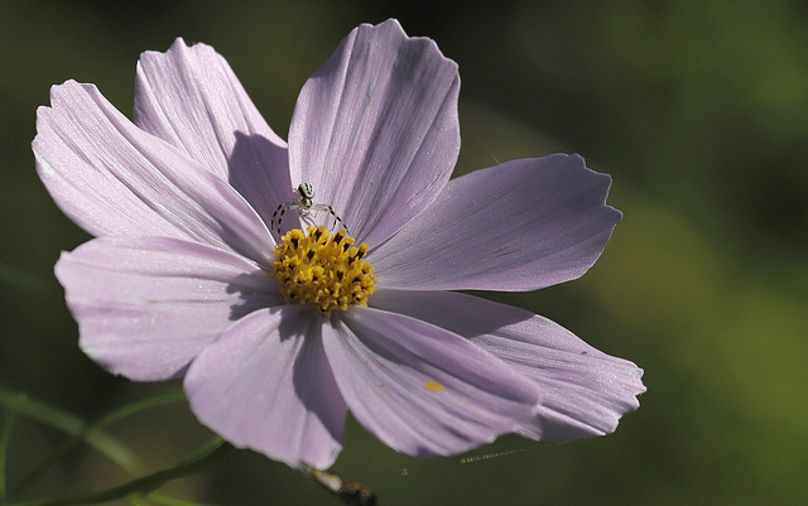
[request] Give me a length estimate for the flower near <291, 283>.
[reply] About 0.073 metres
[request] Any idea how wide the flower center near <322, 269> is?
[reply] About 0.012 metres
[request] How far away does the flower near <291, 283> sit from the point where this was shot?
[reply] About 0.147 metres
